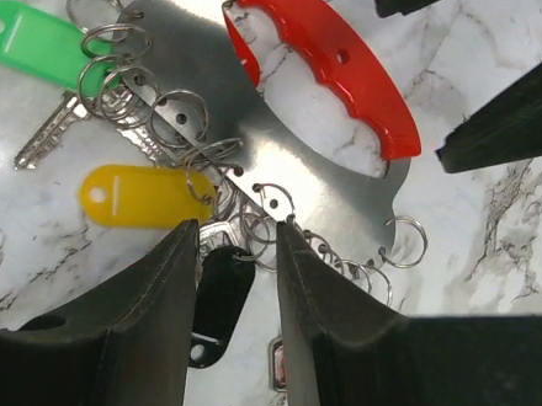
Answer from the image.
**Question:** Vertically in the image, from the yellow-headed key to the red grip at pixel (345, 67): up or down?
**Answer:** up

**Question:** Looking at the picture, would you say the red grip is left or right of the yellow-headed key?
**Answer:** right

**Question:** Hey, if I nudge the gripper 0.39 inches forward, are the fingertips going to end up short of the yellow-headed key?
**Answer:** yes

